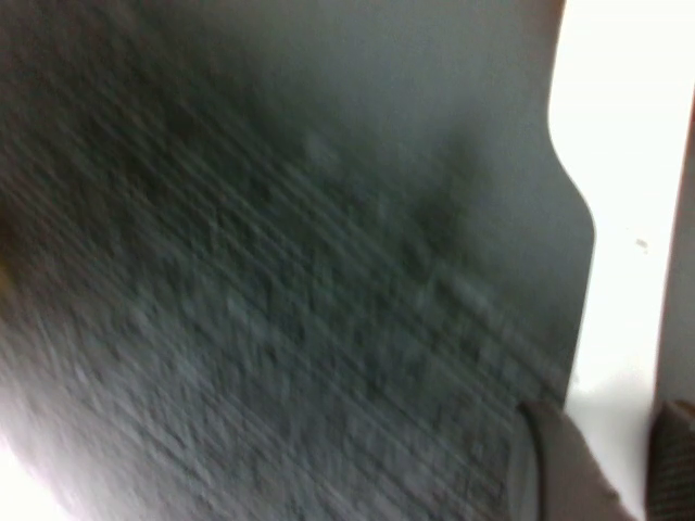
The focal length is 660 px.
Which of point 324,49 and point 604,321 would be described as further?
point 324,49

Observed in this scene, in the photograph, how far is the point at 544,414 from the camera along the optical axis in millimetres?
108

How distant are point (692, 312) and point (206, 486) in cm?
15.7

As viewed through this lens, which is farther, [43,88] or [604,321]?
[43,88]

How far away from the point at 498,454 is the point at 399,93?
0.126m

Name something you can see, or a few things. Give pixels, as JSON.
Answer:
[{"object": "knife", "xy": [619, 216]}]

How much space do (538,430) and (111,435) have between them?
0.534 feet

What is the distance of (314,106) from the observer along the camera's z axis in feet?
0.740

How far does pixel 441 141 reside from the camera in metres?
0.225

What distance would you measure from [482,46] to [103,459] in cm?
18.8

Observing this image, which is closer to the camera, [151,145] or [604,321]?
[604,321]

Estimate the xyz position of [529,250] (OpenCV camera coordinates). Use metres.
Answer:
(0.062, -0.008, 0.223)

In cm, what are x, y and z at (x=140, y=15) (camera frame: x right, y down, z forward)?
(-7.0, -8.9, 22.7)

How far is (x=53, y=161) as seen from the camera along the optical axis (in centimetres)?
22.6

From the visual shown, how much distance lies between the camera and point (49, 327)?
22.4cm

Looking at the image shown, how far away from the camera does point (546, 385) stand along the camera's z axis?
22.2cm

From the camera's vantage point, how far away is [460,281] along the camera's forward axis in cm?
22.3

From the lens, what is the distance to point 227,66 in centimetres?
22.6
